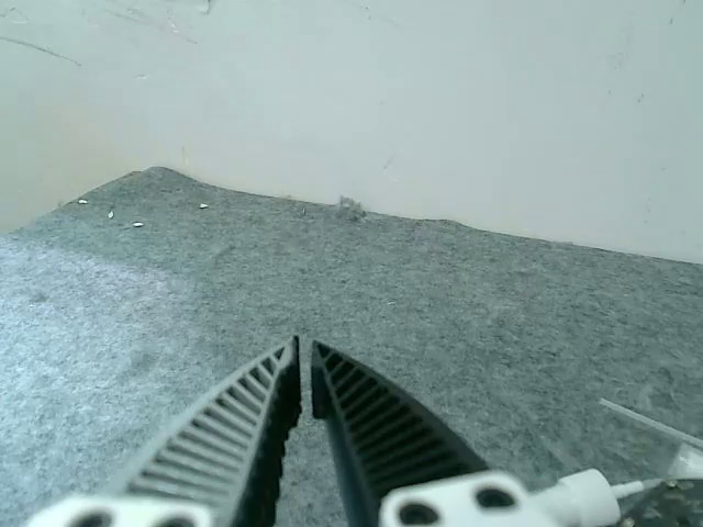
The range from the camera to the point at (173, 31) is 50.8 cm.
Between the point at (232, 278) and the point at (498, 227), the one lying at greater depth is the point at (498, 227).
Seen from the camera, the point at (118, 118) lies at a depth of 59.3 cm.
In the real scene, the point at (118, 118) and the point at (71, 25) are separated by 10.4 cm, point to point.
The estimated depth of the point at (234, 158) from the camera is 58.0 cm.
